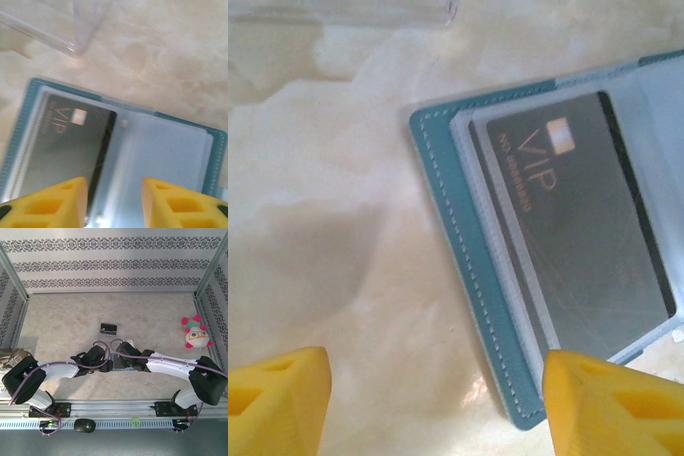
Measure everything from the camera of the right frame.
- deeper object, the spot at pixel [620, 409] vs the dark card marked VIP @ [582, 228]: dark card marked VIP @ [582, 228]
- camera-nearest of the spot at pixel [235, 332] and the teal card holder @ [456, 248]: spot at pixel [235, 332]
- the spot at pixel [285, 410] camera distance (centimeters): 6.7
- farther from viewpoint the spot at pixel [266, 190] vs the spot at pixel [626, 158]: spot at pixel [626, 158]
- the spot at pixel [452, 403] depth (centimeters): 11.4
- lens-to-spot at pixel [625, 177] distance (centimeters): 13.9
